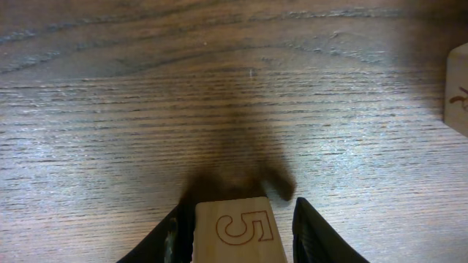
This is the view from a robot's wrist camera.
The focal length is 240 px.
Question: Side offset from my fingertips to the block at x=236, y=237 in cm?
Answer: 0.2 right

